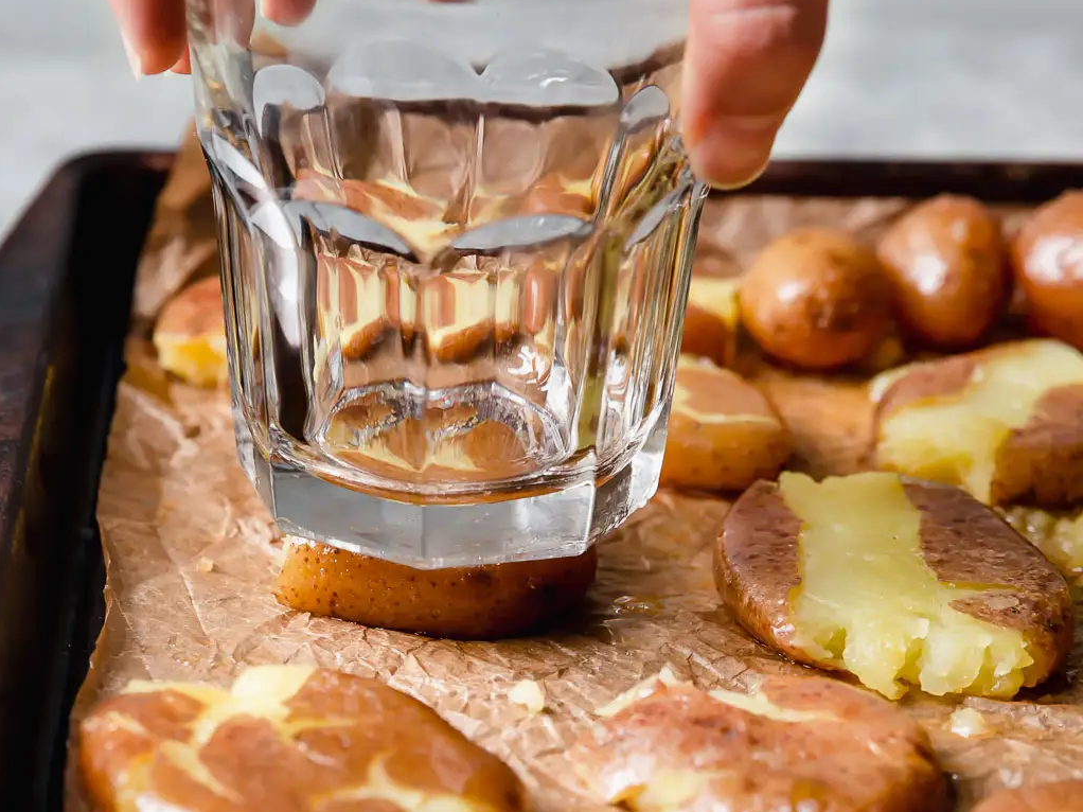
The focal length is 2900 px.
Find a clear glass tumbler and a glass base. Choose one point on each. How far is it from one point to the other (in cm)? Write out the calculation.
Clear glass tumbler: pixel (446, 188), depth ≈ 49.1 cm
Glass base: pixel (453, 521), depth ≈ 50.3 cm
Difference in the image plane ≈ 5.6 cm
Depth difference = 50.3 − 49.1 = 1.2 cm
Total distance = √(difference in the image plane² + depth difference²) = √(5.6² + 1.2²) = 5.7 cm
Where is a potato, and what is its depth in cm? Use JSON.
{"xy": [299, 781], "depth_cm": 45.3}
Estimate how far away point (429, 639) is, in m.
0.52
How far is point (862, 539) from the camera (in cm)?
53.2
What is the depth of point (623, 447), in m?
0.52
